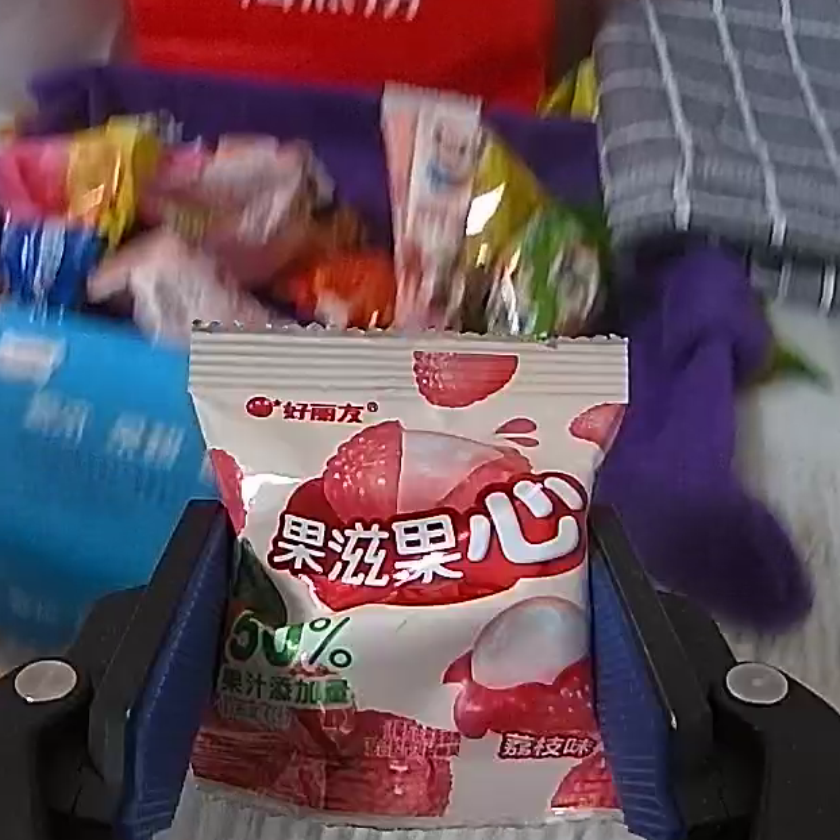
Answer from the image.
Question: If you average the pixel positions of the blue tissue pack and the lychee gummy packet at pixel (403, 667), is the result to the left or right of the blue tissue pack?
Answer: right

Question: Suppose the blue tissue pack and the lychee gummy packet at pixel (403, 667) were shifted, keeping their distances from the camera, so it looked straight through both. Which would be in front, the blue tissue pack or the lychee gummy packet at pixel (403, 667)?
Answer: the lychee gummy packet

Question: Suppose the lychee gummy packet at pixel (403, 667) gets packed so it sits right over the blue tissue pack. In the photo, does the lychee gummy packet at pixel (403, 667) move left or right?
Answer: left

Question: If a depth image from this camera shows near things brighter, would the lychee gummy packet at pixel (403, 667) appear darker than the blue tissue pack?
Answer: no

